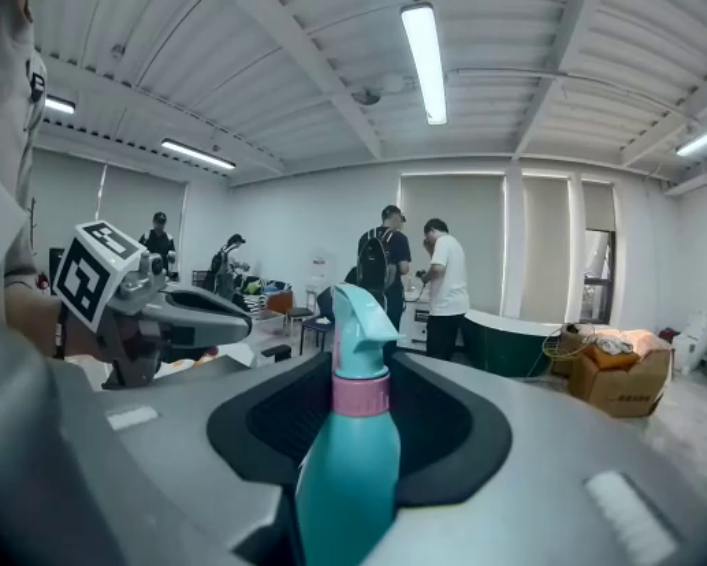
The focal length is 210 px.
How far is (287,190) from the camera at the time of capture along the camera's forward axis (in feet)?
11.679

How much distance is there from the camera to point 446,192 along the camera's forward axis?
262.4 cm

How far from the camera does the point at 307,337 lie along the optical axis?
2.741 m

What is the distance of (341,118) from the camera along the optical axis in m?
1.987

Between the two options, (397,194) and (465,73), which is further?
(397,194)

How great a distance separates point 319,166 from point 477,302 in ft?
10.642

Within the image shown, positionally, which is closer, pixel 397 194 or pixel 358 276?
pixel 358 276

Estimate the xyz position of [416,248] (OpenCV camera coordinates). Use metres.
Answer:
(0.915, -0.499, 2.891)

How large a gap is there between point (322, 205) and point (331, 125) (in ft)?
4.445

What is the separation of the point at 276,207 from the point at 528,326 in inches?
171.64

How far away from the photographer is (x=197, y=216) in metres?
3.775

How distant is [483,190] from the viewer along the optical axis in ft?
7.893

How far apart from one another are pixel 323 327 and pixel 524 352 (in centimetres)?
215.0

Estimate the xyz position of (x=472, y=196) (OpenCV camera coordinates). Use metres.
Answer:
(1.681, -1.197, 2.484)

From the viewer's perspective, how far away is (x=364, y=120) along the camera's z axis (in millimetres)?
1954

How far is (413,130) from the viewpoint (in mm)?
2096

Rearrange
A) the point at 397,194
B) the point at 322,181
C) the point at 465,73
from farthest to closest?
the point at 322,181
the point at 397,194
the point at 465,73
